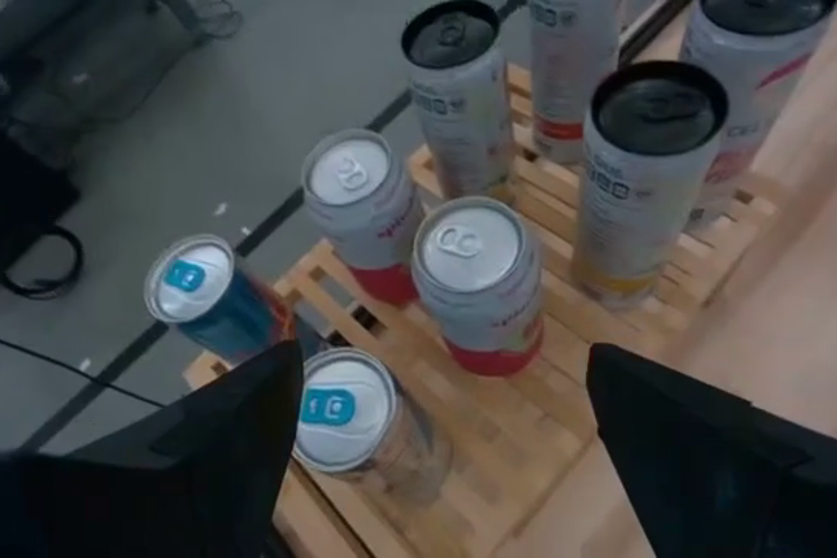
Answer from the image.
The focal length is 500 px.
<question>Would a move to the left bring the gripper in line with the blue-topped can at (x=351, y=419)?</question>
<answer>yes</answer>
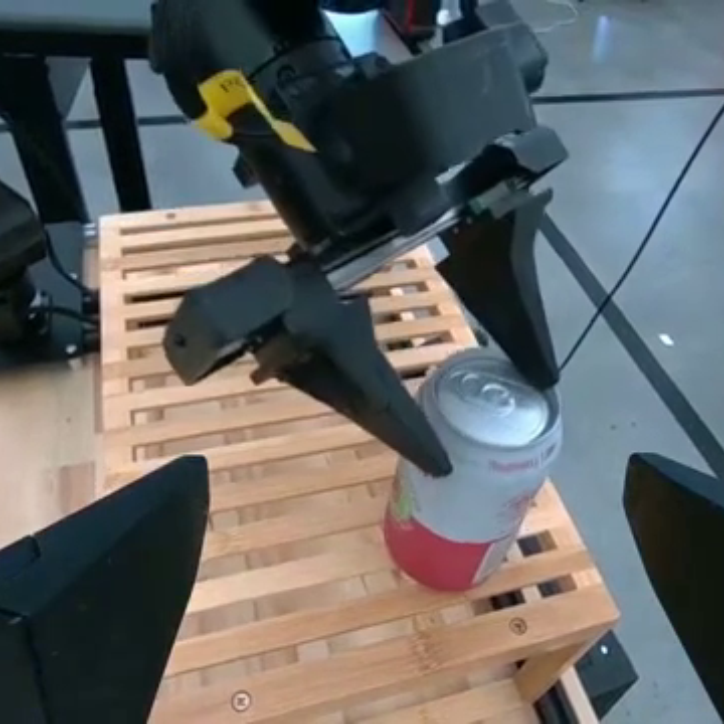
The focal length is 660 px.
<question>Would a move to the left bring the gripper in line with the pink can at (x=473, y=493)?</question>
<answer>no</answer>
